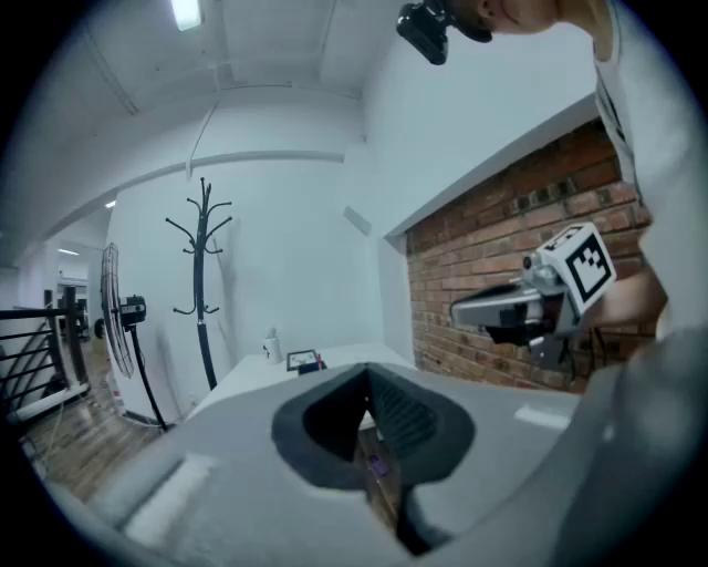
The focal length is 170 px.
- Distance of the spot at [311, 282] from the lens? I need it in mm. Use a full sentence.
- From the viewpoint of this photo, the spot at [311, 282] is 1029 millimeters away.
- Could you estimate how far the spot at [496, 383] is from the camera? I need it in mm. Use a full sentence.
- The image puts the spot at [496, 383] at a depth of 446 millimeters.
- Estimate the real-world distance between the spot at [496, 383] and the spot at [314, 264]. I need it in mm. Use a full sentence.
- The distance of the spot at [496, 383] from the spot at [314, 264] is about 1090 millimeters.
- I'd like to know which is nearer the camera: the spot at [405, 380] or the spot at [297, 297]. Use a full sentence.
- In this photo, of the spot at [405, 380] and the spot at [297, 297], the one closer to the camera is the spot at [405, 380].
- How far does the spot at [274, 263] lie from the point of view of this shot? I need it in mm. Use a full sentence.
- Relative to the camera, the spot at [274, 263] sits at a depth of 976 millimeters.
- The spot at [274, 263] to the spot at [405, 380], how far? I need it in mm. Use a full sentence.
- The direct distance between the spot at [274, 263] and the spot at [405, 380] works out to 1059 millimeters.
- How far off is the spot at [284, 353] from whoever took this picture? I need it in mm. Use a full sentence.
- The estimated depth of the spot at [284, 353] from the camera is 958 millimeters.
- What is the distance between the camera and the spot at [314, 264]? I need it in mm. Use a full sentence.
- From where the picture was taken, the spot at [314, 264] is about 1041 millimeters away.
